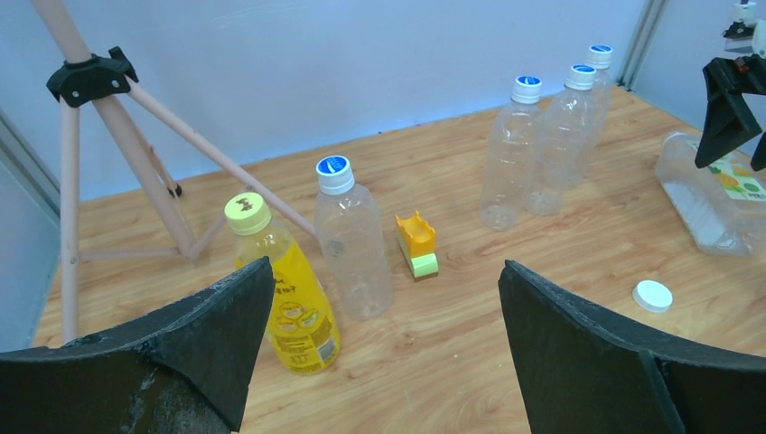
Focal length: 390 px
**Question:** From the camera's perspective, if the gripper moves sideways to knock the yellow bottle at 302,325 aside, is the gripper side farthest from the yellow bottle at 302,325 its left or right?
1: left 2: right
**Answer:** 2

**Question:** Should someone behind the camera, looking the same way, grab the yellow cap at 248,212 with their left or right hand to avoid reaching across their body?
1: right 2: left
**Answer:** 2

**Question:** From the middle of the image, which direction, left or right, should a sideways sweep go so that it meets the yellow cap at 248,212 on its way to the border?
1: left 2: right
**Answer:** 1

**Question:** If you push the yellow bottle at 302,325 sideways from its right side, as seen from the camera, does it move away from the gripper or toward the gripper?
1: away from the gripper 2: toward the gripper
**Answer:** 1

